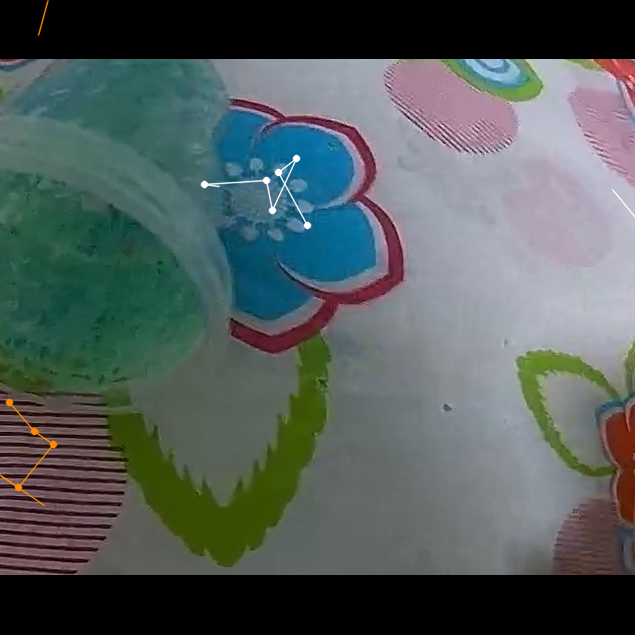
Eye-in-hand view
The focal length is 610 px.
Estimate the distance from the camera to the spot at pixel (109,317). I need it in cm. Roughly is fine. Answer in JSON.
{"value_cm": 14}
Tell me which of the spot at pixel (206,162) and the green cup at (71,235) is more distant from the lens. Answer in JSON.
{"value": "green cup at (71,235)"}
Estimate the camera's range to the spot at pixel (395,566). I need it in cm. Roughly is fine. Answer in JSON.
{"value_cm": 13}
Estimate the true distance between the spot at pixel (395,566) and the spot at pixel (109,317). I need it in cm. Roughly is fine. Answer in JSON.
{"value_cm": 9}
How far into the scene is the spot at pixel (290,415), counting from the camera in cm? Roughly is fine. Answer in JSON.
{"value_cm": 15}
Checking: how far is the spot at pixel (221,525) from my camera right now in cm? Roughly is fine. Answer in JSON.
{"value_cm": 13}
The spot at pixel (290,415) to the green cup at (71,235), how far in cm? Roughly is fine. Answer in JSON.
{"value_cm": 7}
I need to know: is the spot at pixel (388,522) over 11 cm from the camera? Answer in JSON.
{"value": true}
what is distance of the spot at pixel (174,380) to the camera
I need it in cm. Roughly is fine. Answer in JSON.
{"value_cm": 15}
